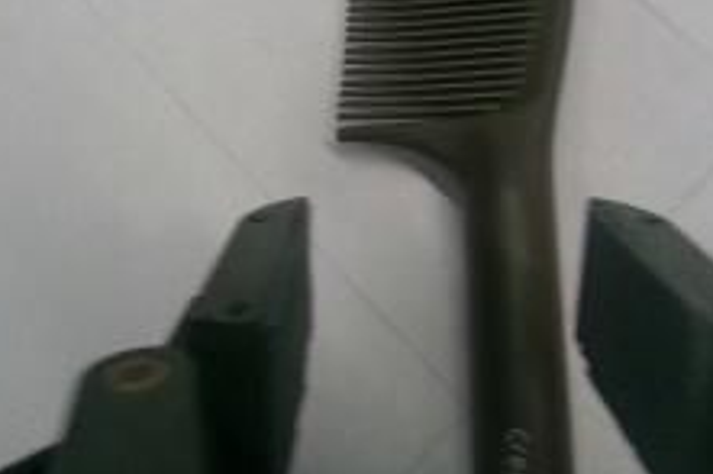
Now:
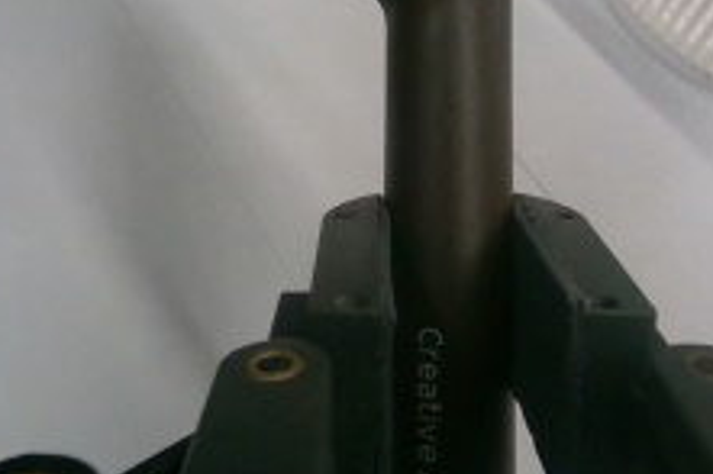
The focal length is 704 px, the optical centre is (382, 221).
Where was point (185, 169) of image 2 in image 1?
out of view
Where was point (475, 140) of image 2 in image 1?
moved
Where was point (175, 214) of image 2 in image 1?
out of view
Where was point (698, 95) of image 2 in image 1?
out of view
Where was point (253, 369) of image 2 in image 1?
on the gripper
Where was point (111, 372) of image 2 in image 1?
out of view
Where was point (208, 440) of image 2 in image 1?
on the gripper
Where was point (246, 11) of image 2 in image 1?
out of view
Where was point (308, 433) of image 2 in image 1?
on the gripper
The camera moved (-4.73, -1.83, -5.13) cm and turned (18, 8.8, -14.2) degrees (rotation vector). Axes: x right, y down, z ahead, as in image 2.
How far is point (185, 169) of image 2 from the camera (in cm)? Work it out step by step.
Same point in image 1: out of view, so can't triangulate
Estimated depth ≈ 22.4 cm
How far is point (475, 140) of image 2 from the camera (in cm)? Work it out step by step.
Same point in image 1: it moved, so can't triangulate
Estimated depth ≈ 9.0 cm
